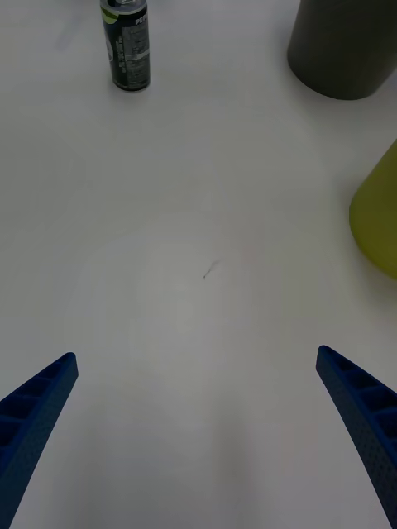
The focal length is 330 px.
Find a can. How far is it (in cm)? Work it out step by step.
Position in the image: (126, 42)
Edge pixels: (107, 46), (149, 44)
Size in the image = sqrt((149 - 107)^2 + (46 - 44)^2) = 42 px
Actual size: about 4.9 cm
Depth = focal length * actual size / size in the image = 330 * 4.9 / 42 = 38.5 cm
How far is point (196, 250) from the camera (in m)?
0.353
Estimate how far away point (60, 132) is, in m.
0.389
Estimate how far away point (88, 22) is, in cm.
46.6
